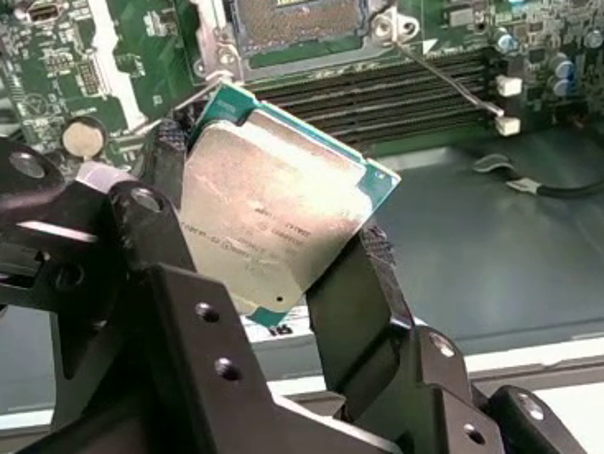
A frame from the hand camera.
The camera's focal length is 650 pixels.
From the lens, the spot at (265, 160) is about 5.5 in away.
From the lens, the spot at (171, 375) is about 3.0 in away.
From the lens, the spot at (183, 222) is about 5.7 in away.
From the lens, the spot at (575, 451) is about 4.4 in away.
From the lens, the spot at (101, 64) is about 11.8 in away.
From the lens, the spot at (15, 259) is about 4.1 in away.
